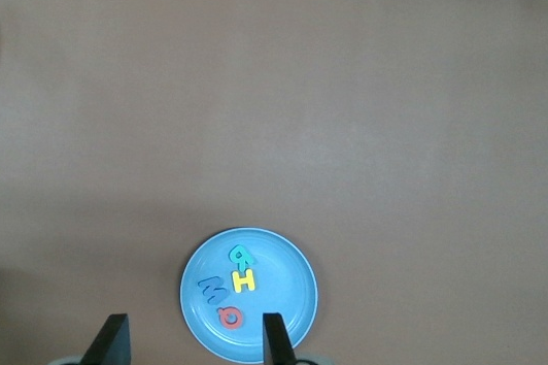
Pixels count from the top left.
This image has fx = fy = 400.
L/R of the blue plate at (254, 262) w.r.t. gripper: Right.
lens-to-blue plate distance: 589 millimeters.
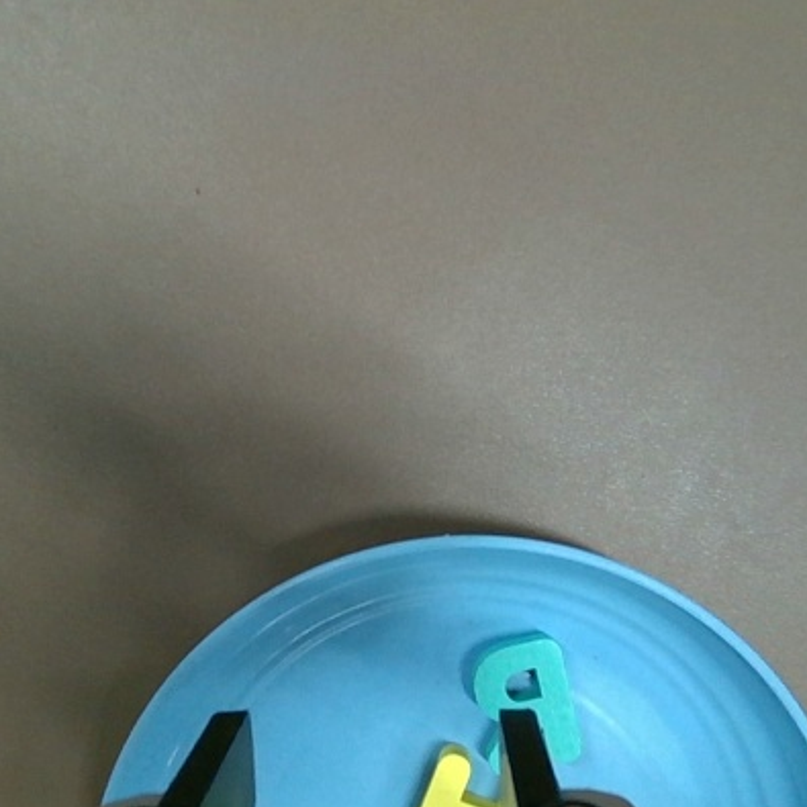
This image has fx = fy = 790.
lens-to-blue plate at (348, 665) distance: 213 millimeters.
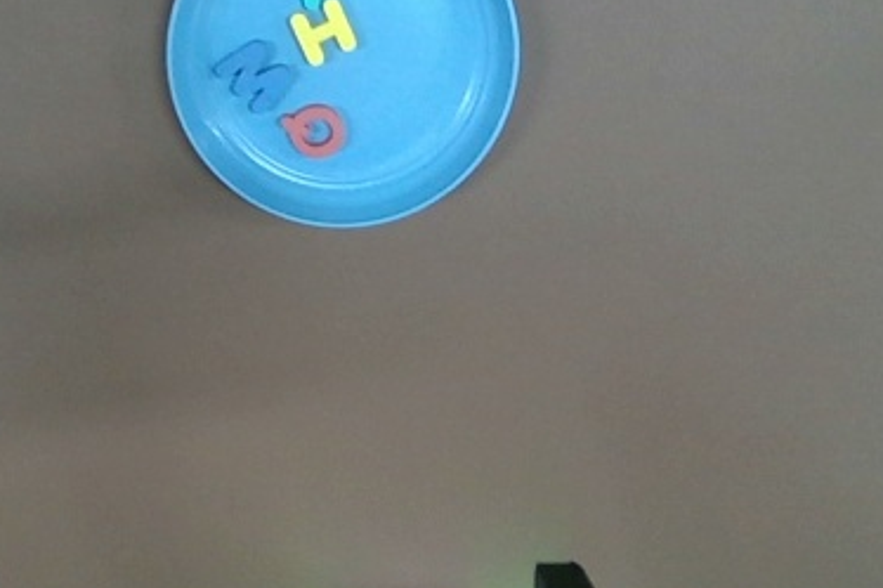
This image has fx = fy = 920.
lens-to-blue plate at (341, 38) distance: 520 millimeters.
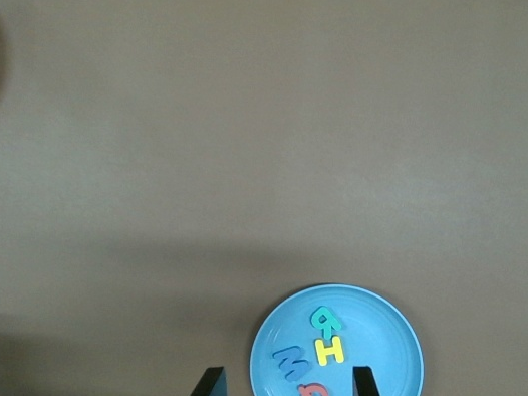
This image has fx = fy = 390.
lens-to-blue plate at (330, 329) distance: 456 millimeters.
